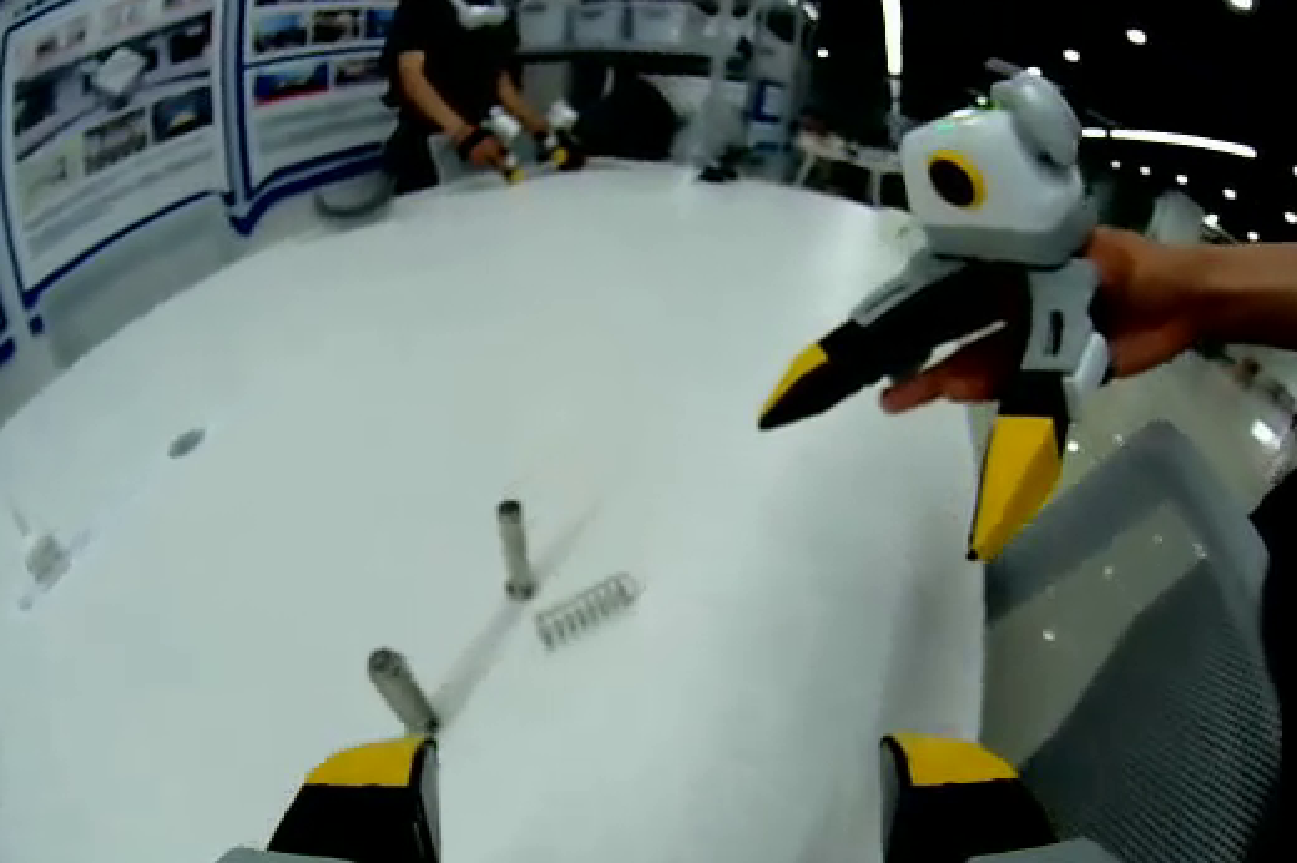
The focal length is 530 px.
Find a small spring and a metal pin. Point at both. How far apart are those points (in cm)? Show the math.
Small spring: pixel (569, 619), depth ~ 25.0 cm
Metal pin: pixel (390, 677), depth ~ 16.4 cm
Offset in the image plane ~ 5.3 cm
Depth offset = 25.0 - 16.4 = 8.6 cm
Total distance = sqrt(offset in the image plane**2 + depth offset**2) = sqrt(5.3**2 + 8.6**2) = 10.1 cm
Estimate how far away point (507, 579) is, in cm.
26.3
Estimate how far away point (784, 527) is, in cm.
30.8
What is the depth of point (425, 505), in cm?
29.7
